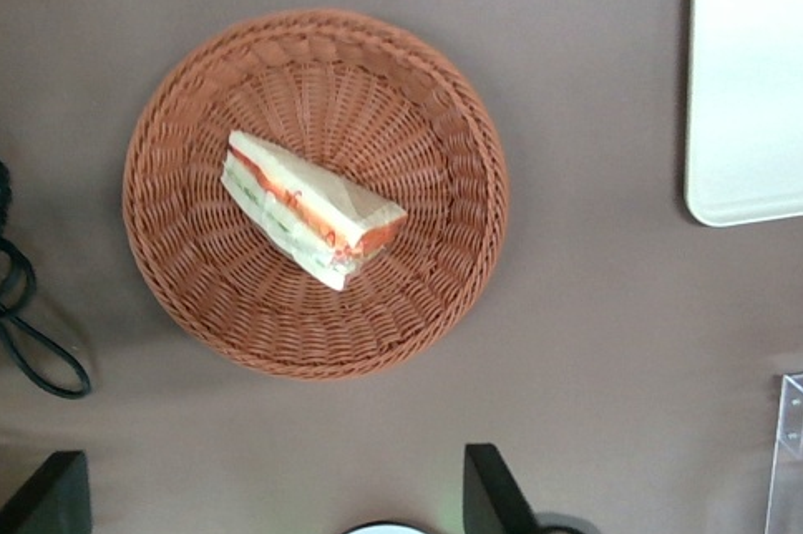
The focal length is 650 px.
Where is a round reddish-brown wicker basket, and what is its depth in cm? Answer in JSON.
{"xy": [440, 272], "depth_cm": 54.1}
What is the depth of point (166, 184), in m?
0.508
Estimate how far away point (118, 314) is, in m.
0.575
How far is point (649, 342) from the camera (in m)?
0.606
